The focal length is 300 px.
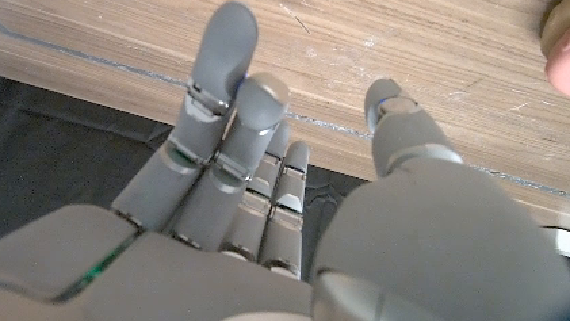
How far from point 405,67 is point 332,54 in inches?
2.50

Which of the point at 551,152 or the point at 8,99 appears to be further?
the point at 8,99

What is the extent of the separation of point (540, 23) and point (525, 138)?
19.0 centimetres

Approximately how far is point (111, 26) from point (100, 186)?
398 mm

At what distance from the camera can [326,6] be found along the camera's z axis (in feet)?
0.749

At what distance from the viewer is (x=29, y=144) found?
60.4cm

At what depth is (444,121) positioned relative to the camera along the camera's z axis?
35.7 cm

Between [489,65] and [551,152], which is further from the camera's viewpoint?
[551,152]

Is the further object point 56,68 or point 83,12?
point 56,68

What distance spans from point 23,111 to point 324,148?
64.1cm

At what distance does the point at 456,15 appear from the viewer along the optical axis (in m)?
0.213

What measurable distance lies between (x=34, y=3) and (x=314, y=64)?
0.979ft

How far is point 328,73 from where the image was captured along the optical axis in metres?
0.315

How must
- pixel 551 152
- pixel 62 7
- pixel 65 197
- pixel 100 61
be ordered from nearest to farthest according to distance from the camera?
pixel 62 7
pixel 551 152
pixel 100 61
pixel 65 197

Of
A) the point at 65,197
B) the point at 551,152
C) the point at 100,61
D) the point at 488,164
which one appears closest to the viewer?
the point at 551,152

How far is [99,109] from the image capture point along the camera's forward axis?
2.064 feet

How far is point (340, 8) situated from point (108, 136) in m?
0.580

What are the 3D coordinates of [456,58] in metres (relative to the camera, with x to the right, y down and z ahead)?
(0.133, -0.072, 0.253)

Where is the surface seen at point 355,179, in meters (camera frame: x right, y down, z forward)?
(0.157, 0.042, 0.705)

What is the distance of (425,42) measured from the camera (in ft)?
0.801

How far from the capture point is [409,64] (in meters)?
0.272

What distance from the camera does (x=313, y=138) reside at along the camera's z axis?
518mm

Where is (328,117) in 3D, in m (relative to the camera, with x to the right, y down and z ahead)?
(0.056, -0.053, 0.418)
